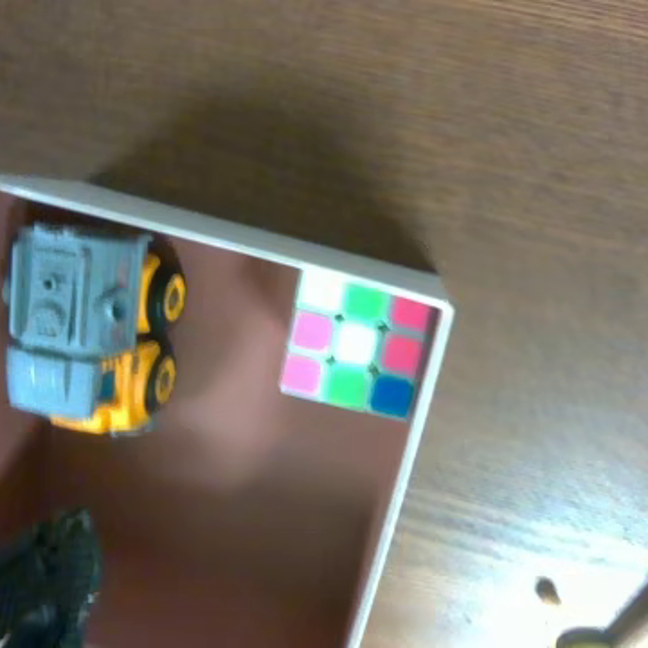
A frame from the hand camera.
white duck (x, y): white duck not found
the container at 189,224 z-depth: 24.4 cm
